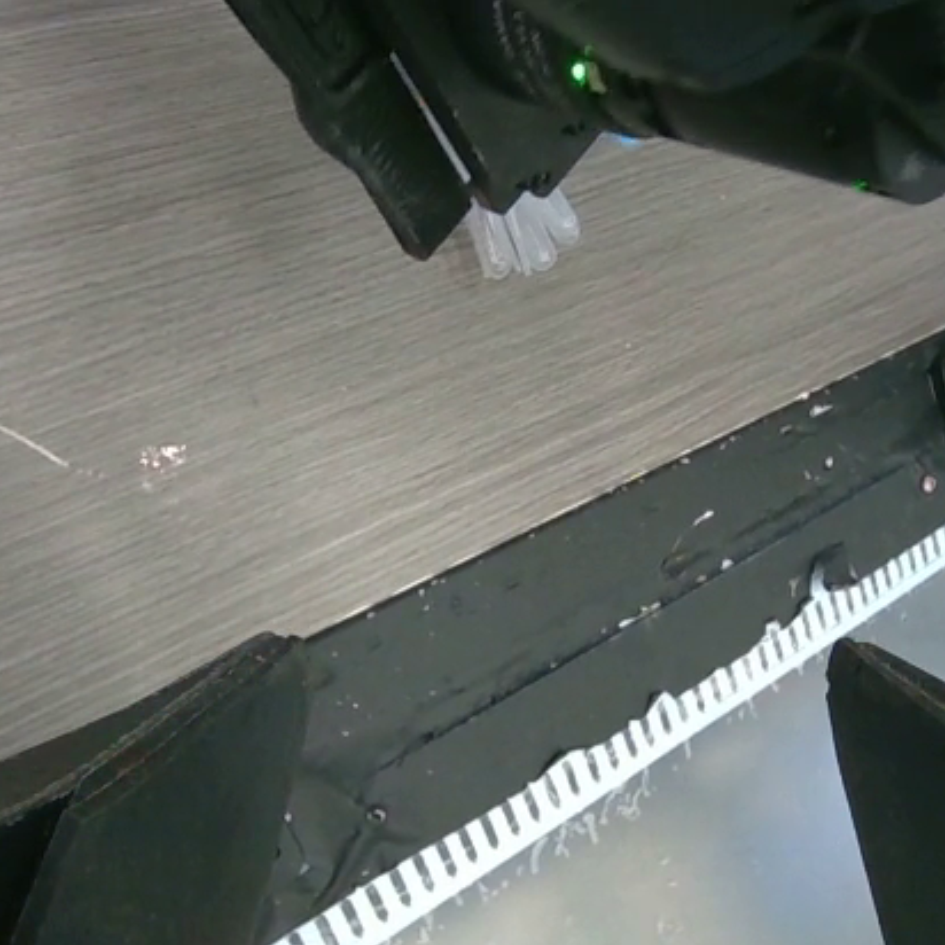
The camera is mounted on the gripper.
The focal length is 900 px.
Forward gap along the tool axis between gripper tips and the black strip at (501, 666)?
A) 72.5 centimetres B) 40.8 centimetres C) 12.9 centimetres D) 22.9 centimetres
C) 12.9 centimetres
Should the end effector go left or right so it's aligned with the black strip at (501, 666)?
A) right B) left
B) left
